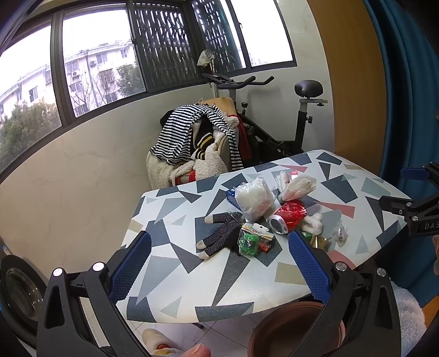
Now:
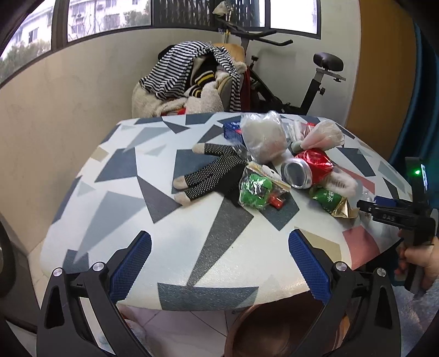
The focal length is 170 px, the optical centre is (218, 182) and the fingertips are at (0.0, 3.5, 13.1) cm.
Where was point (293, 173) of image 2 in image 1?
[276, 225]
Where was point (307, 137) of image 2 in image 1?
[284, 192]
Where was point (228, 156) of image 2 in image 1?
[229, 222]
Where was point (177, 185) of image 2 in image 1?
[199, 247]
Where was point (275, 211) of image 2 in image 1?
[264, 253]
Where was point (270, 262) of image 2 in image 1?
[261, 286]
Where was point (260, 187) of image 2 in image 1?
[250, 242]
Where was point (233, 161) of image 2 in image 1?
[233, 225]
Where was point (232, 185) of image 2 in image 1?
[234, 242]
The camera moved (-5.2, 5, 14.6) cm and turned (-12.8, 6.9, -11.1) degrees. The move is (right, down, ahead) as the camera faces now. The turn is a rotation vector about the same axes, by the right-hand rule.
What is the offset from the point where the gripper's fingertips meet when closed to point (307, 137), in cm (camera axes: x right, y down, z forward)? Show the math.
Match in image 1: (284, 192)
Lens distortion: too large to triangulate
Depth by eye: about 28.9 cm
Right of the camera: about 17.3 cm
Down from the camera: about -8.8 cm
From the fingertips = (right, down, depth) - fingertips = (17.3, -8.8, 28.9) - (0.0, 3.5, 13.1) = (17.3, -12.3, 15.8) cm
Between the fingers? no
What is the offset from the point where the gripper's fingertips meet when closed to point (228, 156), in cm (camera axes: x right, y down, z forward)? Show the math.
Match in image 1: (229, 222)
Lens distortion: small
With the camera's turn undone = (229, 222) rotated by (12.8, -6.9, 11.1) degrees = (204, 183)
Parallax in y = 183 - 156 = 27 px
Pixels from centre = 183 - 182 = 1 px
Depth = (focal length * move down - pixels from centre * move ahead) / parallax = (170 * 5 - 1 * 14.6) / 27 = (850 - 14.6) / 27 = 835.4 / 27 = 30.9 cm
Right of the camera = (x - centre x) * depth / focal length = (228 - 218) * 30.9 / 170 = 1.8 cm
Down from the camera = (y - centre y) * depth / focal length = (156 - 182) * 30.9 / 170 = -4.7 cm
From the fingertips = (right, down, depth) - fingertips = (1.8, -4.7, 30.9) - (0.0, 3.5, 13.1) = (1.8, -8.2, 17.8) cm
Between the fingers? no
